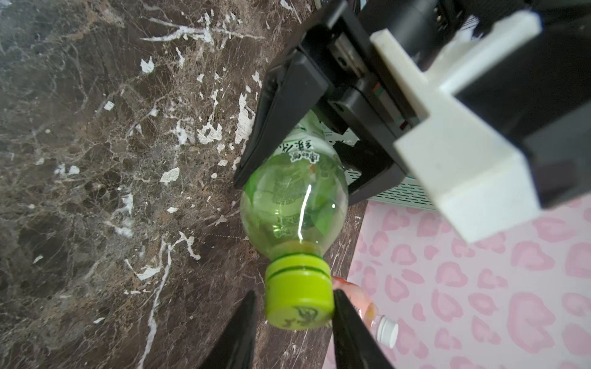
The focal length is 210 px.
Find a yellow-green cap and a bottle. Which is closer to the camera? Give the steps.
Yellow-green cap: at (298, 294), depth ≈ 7.9 cm
Bottle: at (294, 201), depth ≈ 10.2 cm
Comparison: 7.9 < 10.2
Closer: yellow-green cap
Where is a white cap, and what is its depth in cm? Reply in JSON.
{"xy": [386, 336], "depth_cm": 26.5}
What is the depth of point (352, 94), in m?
0.106
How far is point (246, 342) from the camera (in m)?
0.073
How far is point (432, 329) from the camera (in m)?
0.496
